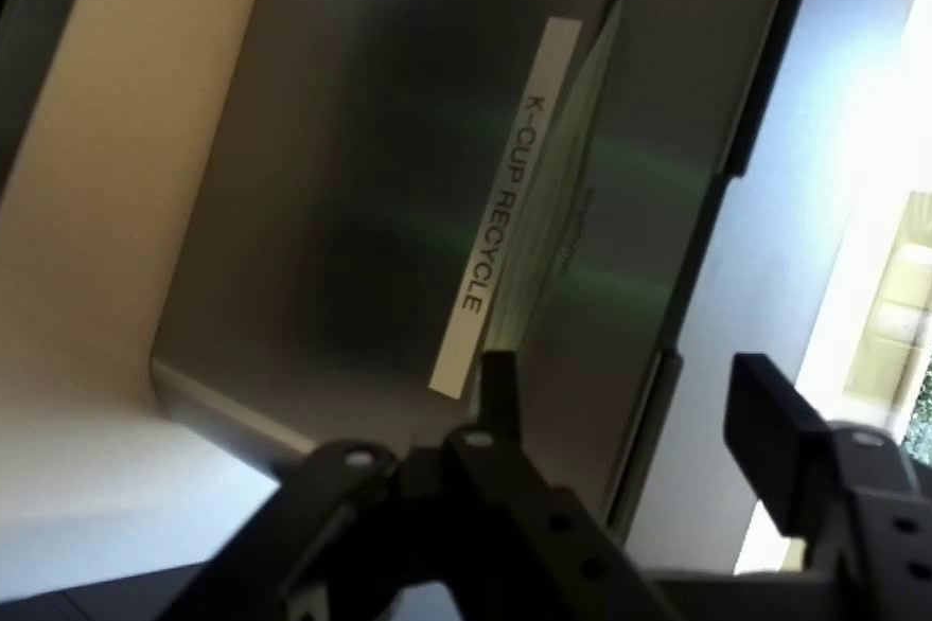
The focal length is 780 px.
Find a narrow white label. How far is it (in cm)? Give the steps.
Position in the image: (512, 180)
Opposite edges: (444, 393), (564, 18)
Size in pixels = √((564 − 444)² + (393 − 18)²) = 394 px
Real size ≈ 12.6 cm
Distance = focal length × real size ÷ size in pixels = 780 × 12.6 ÷ 394 = 24.9 cm
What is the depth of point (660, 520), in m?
0.24
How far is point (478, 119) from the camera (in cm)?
26.1
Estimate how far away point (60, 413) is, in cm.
31.5
